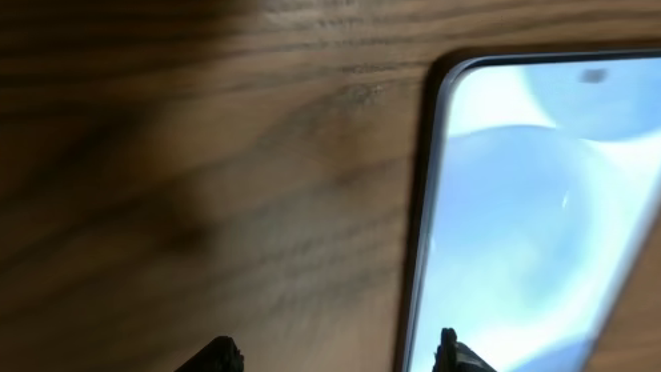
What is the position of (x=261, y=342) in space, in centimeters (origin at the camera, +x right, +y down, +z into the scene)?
(-2.0, 4.5, 12.4)

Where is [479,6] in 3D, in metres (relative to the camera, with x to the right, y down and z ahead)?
(0.031, -0.037, 0.091)

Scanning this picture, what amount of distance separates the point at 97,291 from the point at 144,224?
22 millimetres

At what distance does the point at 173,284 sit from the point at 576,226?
109 millimetres

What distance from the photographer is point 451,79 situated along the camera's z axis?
9.2cm

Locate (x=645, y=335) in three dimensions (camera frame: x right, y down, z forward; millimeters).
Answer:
(133, 63, 174)

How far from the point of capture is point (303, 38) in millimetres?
86

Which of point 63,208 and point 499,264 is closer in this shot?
point 63,208

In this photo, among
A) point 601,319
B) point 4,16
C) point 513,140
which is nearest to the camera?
point 4,16

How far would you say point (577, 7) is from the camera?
9.6cm

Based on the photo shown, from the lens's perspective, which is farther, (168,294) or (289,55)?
(168,294)

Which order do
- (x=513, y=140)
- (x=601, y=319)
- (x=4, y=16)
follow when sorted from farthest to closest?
(x=601, y=319)
(x=513, y=140)
(x=4, y=16)

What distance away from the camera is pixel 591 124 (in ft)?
0.335

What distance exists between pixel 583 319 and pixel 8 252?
166mm

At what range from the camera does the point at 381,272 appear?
12.1cm

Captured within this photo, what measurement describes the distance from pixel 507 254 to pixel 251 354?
3.10 inches

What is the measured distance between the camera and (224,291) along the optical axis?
0.366 ft

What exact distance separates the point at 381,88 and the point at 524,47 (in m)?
0.034

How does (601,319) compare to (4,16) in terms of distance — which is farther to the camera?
(601,319)

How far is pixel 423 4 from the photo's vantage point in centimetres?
8.8

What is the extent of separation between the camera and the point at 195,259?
10.5cm

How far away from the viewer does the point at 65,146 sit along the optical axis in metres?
0.085

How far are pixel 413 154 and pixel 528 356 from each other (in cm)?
9.4
